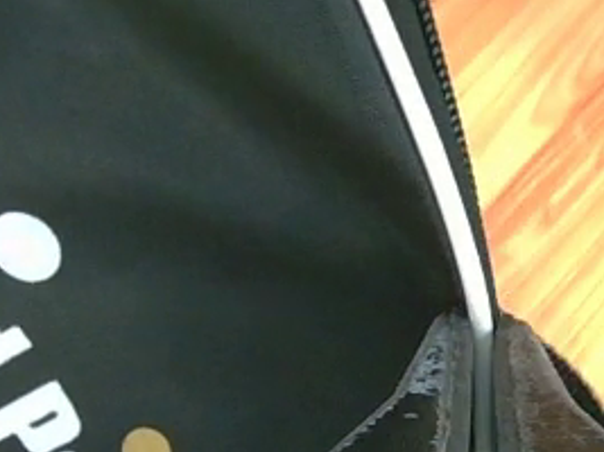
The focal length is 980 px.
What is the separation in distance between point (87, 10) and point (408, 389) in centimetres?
11.8

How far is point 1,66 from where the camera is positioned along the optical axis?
204 mm

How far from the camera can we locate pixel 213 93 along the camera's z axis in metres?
0.20

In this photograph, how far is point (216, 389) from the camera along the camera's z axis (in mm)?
209

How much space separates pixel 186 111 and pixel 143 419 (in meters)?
0.06

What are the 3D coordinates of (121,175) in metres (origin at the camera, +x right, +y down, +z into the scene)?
(-0.035, -0.010, 0.204)

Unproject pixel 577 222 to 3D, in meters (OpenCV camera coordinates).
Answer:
(0.082, -0.001, 0.281)

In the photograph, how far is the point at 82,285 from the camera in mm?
210

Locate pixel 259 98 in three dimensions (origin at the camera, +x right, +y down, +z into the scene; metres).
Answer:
(-0.007, -0.025, 0.194)

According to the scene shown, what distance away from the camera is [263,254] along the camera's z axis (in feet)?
0.66

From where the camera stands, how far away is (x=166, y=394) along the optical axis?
21.1 centimetres

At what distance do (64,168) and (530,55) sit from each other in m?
0.14

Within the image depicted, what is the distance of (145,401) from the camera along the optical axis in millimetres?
211

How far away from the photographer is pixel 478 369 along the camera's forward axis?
11.9cm

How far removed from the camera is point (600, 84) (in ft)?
0.95
